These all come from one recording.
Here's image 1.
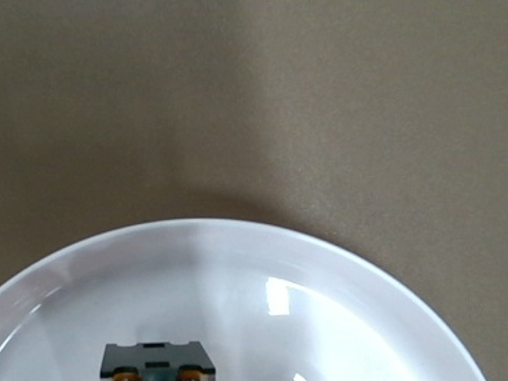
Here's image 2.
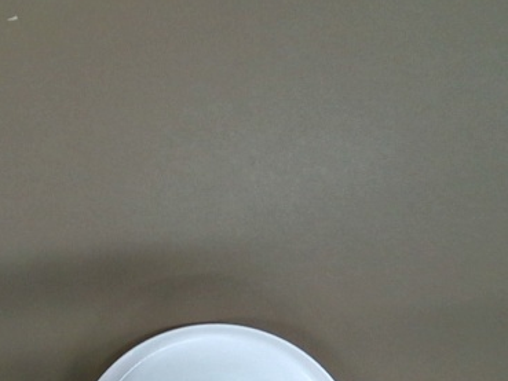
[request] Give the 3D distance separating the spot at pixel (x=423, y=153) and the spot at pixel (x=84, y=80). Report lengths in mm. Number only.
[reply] 221
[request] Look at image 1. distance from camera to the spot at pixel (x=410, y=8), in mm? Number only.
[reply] 171
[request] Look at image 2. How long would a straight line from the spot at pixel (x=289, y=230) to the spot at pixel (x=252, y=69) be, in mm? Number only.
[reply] 105
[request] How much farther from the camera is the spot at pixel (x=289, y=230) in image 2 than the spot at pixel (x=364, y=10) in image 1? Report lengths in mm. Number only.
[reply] 177
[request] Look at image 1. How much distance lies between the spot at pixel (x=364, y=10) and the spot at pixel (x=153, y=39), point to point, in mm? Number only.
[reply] 63
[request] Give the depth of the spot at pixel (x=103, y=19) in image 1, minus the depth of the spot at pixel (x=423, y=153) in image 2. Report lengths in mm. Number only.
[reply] -198
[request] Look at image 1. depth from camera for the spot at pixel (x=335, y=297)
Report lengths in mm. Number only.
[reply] 162
